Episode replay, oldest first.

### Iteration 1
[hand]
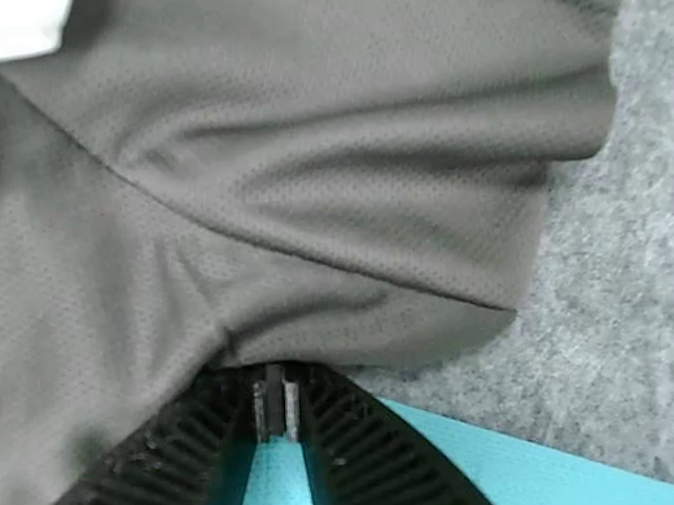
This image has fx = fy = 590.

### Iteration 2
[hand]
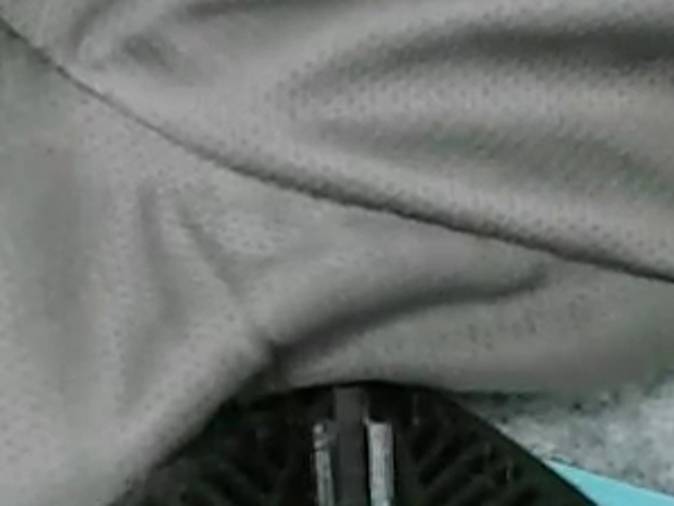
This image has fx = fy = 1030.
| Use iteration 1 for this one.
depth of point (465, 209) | 5 in |
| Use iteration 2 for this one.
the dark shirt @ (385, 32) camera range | 5 in |
